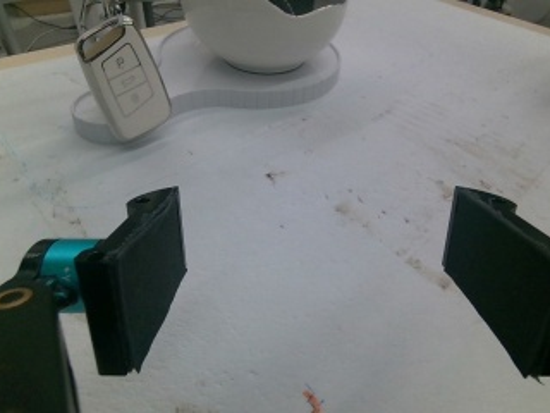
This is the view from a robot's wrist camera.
The distance from the camera to the white bowl at (267, 35) comes out to 272 millimetres.
The white car key fob at (124, 81) appears at a camera distance of 232 millimetres.
Measured from the camera, the spot at pixel (270, 240) is 205 millimetres away.
